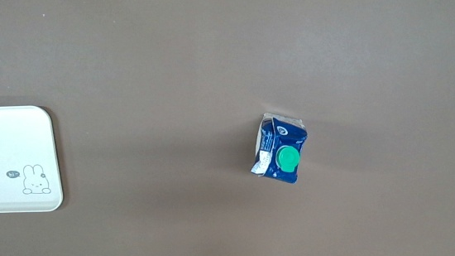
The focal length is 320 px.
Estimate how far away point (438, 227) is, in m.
0.666
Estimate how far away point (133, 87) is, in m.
0.625
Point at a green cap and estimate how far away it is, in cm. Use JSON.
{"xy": [287, 156], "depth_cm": 44.0}
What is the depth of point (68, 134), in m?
0.646
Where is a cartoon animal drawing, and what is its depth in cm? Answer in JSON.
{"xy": [35, 181], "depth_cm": 66.2}
